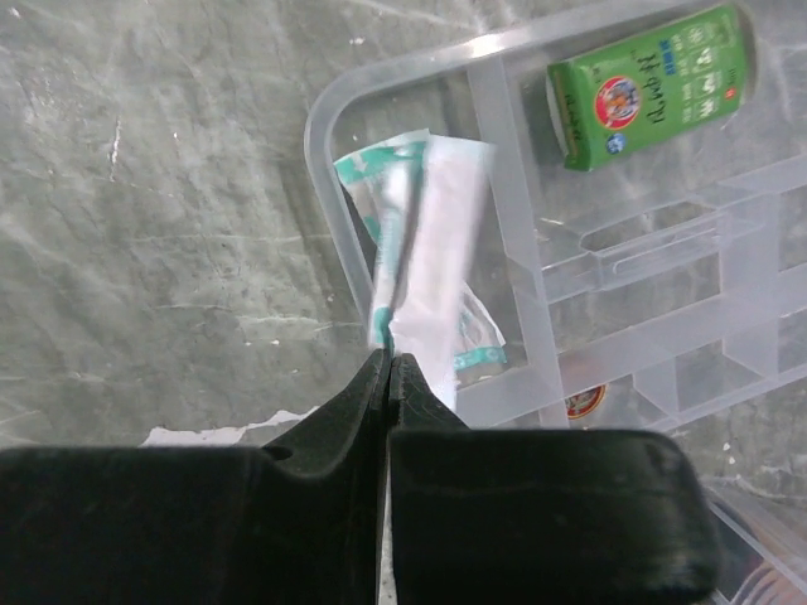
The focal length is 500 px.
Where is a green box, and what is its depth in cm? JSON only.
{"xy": [650, 82], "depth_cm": 15.0}
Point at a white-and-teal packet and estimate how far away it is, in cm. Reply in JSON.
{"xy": [423, 252], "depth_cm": 15.6}
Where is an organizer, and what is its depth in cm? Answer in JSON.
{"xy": [322, 151], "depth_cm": 15.8}
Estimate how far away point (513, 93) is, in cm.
16.5
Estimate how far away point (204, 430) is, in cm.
18.1
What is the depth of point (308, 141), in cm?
15.7
